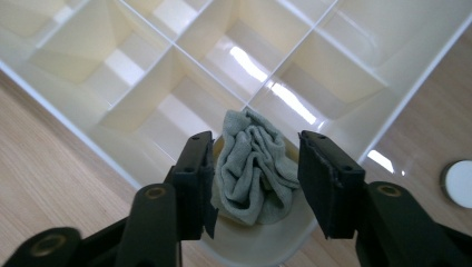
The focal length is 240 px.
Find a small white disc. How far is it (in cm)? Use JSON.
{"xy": [458, 184], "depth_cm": 17.9}
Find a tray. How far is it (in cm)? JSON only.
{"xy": [100, 83], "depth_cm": 18.6}
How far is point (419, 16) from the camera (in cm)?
15.6
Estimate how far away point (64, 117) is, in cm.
10.6
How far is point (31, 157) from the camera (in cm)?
18.1
